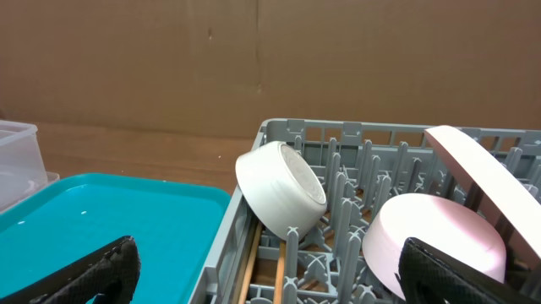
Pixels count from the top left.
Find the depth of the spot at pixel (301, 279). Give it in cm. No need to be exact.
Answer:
28 cm
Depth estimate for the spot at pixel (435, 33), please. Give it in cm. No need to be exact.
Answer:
50 cm
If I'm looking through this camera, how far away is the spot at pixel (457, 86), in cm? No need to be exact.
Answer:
53 cm
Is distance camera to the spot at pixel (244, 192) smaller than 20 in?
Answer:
yes
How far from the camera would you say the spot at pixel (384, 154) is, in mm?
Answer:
464 mm
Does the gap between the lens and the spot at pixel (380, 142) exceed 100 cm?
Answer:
no
